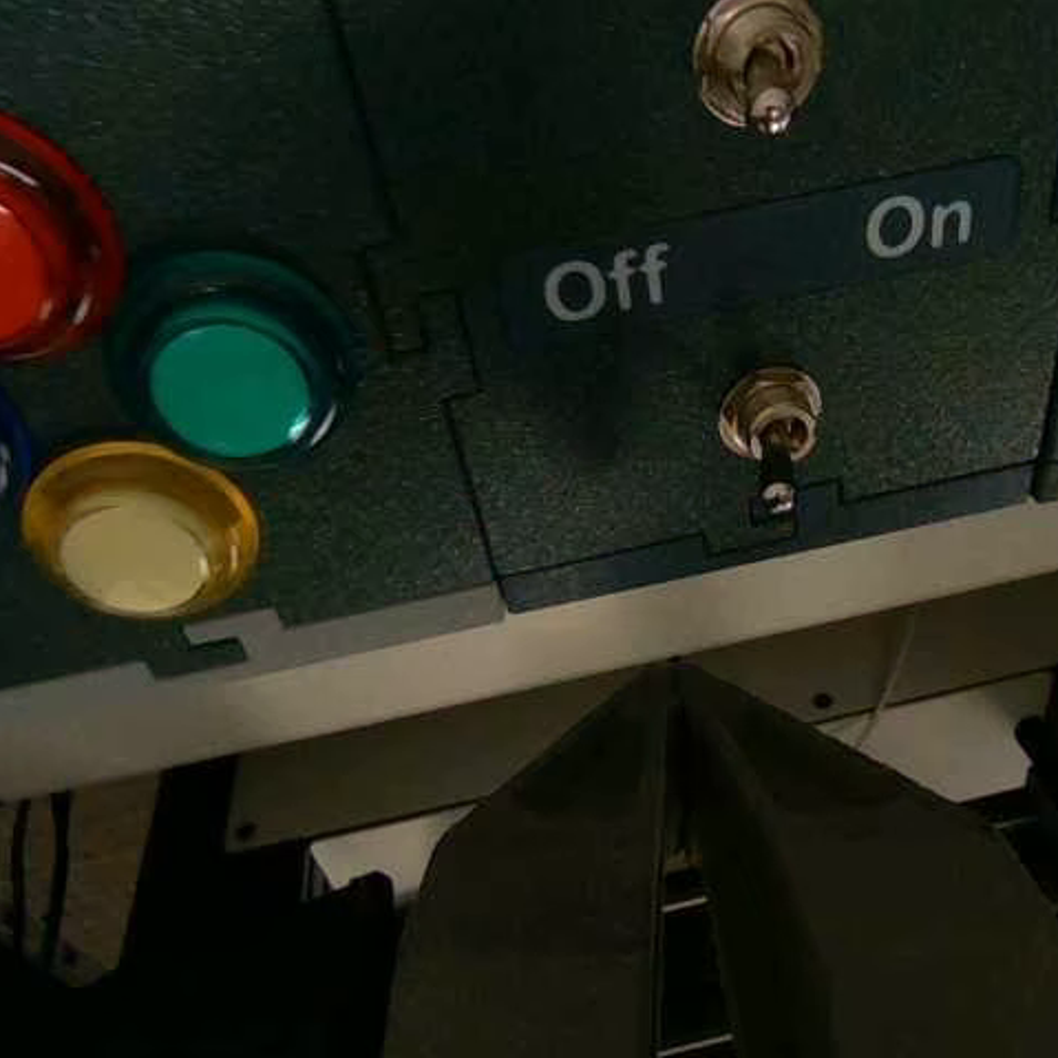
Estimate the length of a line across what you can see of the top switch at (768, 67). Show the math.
Real size ~ 1.7 cm
Edge pixels: (694, 67), (822, 67)
Size in the image = 822 - 694 = 128 px
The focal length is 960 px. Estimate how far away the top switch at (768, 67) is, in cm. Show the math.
Depth = focal length * real size / size in the image = 960 * 1.7 / 128 = 12.8 cm
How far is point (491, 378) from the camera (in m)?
0.14
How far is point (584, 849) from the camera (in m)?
0.08
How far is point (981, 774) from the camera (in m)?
0.44
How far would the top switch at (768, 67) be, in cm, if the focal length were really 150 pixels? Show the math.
Depth = focal length * real size / size in the image = 150 * 1.7 / 128 = 2.0 cm
